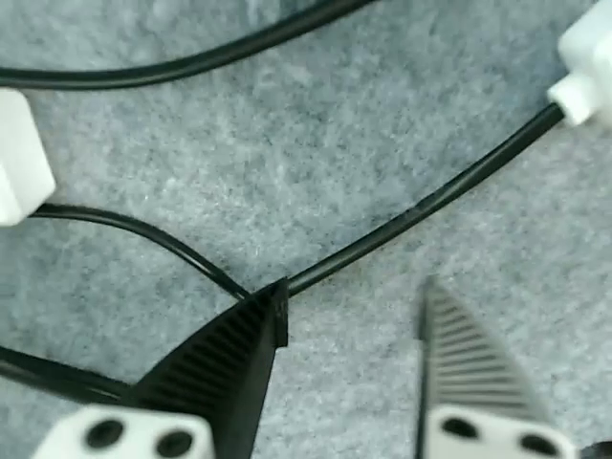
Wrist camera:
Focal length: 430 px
Query: Pixel (214, 220) or pixel (528, 358): which one is farther away from the camera?
[1] pixel (214, 220) [2] pixel (528, 358)
Result: 2
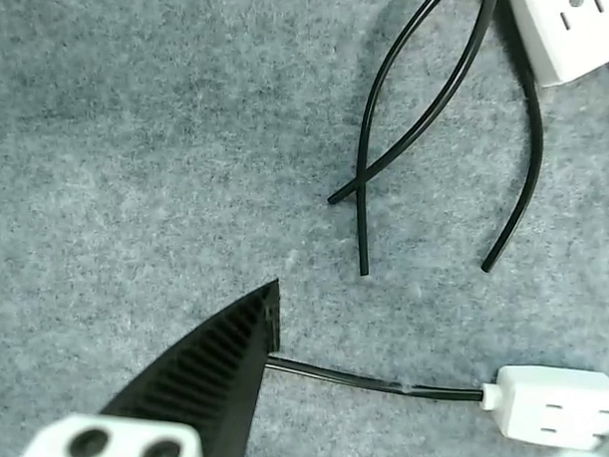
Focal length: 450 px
Query: Pixel (505, 94) or pixel (423, 385): which one is farther away from the camera?
[1] pixel (505, 94) [2] pixel (423, 385)
Result: 2
